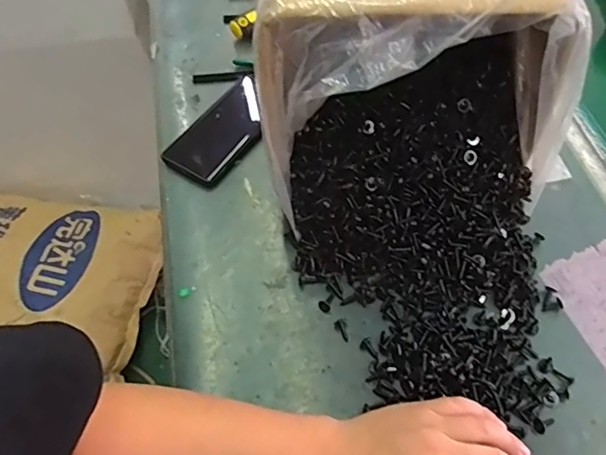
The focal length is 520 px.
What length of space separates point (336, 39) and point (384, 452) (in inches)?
12.11

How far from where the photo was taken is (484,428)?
40.4 centimetres

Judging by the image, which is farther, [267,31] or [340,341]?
[340,341]

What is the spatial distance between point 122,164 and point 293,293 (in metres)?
1.084

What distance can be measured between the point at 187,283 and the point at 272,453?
216 mm

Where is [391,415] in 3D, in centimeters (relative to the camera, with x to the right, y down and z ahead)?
(7.3, 15.4, 42.6)

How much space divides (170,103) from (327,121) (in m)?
0.249

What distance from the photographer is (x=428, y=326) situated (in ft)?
1.625

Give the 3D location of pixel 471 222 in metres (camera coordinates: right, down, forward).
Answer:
(0.173, -0.005, 0.518)

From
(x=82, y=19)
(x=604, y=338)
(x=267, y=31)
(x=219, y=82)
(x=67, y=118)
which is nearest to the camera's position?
(x=267, y=31)

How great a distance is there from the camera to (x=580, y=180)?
58.9 cm

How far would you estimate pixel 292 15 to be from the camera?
37.0 centimetres

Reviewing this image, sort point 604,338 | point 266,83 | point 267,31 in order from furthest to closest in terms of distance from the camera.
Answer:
point 604,338 > point 266,83 > point 267,31

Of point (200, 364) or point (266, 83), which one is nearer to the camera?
point (266, 83)

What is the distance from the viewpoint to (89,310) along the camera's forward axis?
44.87 inches

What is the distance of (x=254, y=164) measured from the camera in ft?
2.076

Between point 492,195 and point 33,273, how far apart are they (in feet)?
3.243

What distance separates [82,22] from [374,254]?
1049mm

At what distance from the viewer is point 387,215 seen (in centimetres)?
52.6

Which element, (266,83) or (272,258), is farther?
(272,258)

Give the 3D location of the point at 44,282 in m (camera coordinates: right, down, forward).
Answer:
(-0.524, 0.111, 1.154)

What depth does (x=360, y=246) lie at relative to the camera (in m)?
0.534

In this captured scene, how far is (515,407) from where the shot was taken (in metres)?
0.453
